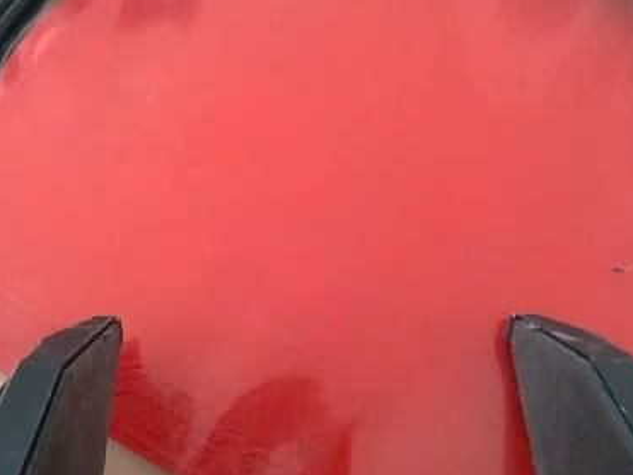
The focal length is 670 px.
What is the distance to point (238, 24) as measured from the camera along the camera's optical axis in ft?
0.504

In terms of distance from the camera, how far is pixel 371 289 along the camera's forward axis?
131 mm

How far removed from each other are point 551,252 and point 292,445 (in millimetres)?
62

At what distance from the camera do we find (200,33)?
15.2cm

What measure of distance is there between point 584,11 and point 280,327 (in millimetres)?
97

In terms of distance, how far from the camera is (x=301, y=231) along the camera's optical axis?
0.135 m

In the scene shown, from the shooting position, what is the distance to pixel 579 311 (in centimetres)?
13.0

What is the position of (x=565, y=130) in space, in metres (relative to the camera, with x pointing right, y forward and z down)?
(0.051, 0.144, -0.021)

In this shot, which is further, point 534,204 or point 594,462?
point 534,204

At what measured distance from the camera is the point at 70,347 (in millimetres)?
98

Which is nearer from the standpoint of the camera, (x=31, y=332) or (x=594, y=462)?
(x=594, y=462)

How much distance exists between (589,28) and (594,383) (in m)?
0.091

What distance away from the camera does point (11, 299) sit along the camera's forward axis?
0.130 meters

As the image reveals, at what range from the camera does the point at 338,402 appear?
0.124 m

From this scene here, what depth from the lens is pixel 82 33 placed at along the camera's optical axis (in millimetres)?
151

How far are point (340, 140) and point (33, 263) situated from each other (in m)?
0.068

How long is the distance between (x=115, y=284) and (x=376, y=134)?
6.2 cm

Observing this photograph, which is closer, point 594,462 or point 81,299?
point 594,462

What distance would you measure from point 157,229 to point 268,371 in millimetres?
37

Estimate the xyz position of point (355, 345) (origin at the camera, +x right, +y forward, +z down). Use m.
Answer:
(0.007, 0.127, 0.021)

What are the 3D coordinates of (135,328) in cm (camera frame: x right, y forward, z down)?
(-3.5, 12.7, 1.8)
